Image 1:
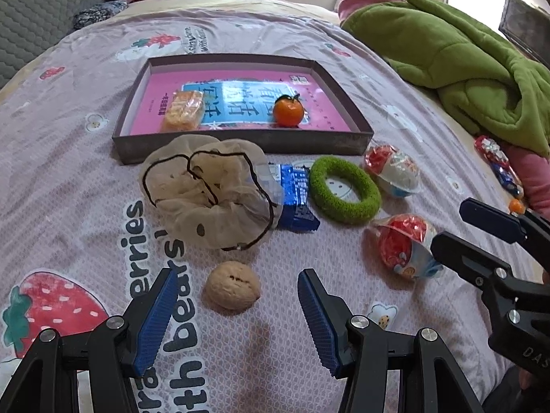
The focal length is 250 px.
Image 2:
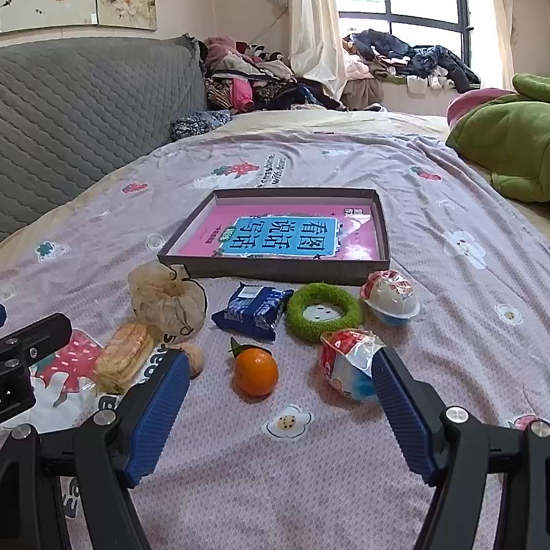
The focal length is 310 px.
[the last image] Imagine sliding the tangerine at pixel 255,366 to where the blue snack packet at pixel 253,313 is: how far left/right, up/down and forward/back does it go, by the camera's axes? Left by 0.3 inches; up by 1.3 inches; forward by 2.2 inches.
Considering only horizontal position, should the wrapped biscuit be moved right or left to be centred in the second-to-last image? Right.
